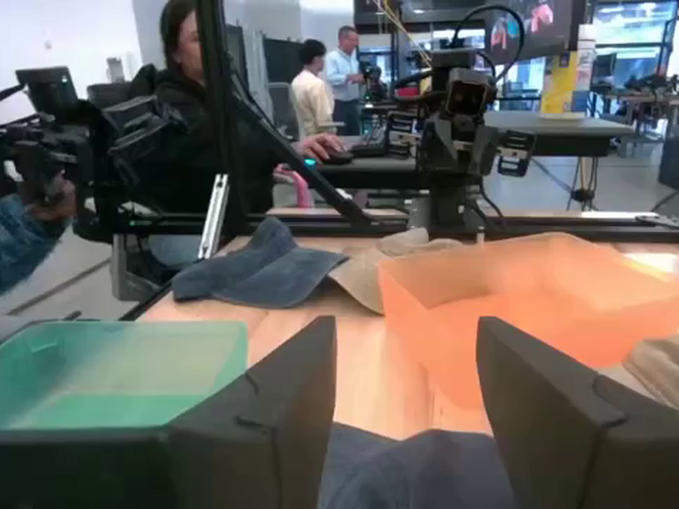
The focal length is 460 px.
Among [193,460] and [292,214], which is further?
[292,214]

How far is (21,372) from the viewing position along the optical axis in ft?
1.23

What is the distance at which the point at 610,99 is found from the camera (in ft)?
13.72

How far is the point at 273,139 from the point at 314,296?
0.30m

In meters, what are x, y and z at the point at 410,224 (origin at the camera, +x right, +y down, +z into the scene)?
(0.118, -0.050, 0.751)

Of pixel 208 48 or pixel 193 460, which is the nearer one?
pixel 193 460

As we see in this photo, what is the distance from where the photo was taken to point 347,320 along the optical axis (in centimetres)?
50.7

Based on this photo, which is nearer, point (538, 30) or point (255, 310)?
point (255, 310)

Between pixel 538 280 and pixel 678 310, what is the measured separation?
0.16 meters

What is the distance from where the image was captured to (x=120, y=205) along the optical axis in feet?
2.88

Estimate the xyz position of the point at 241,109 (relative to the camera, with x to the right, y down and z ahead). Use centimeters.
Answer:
(-15.1, -22.5, 72.5)

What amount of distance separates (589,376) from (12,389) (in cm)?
42.5

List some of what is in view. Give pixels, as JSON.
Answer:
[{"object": "mid-table blue hat", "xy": [401, 474]}]

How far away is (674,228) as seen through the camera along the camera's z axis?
68.9 centimetres

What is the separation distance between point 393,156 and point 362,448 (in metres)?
0.83

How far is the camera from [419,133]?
576mm

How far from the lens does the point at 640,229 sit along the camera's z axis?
695 mm

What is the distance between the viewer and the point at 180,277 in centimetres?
58.1
